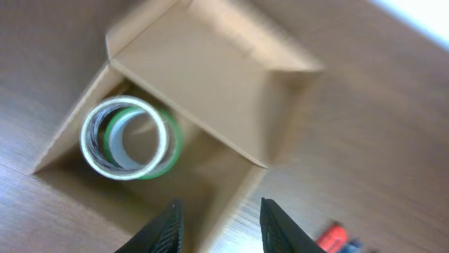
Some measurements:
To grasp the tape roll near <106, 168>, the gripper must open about 3.5 in.
